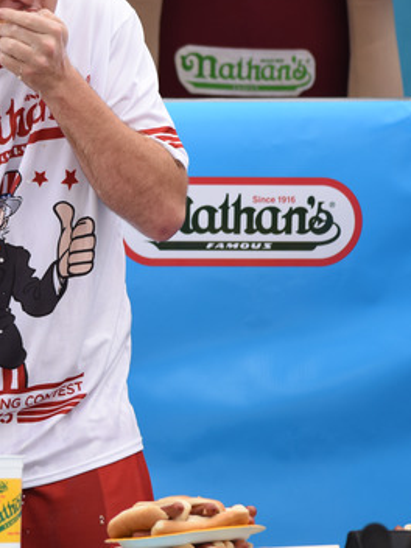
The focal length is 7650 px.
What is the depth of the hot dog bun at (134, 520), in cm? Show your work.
Edge pixels: (108, 537), (162, 509)
True span ≈ 9.6 cm
Span in the image = √((162 - 108)² + (537 - 509)²) = 61 px
Depth = focal length × true span / span in the image = 7650 × 9.6 / 61 = 1203.9 cm
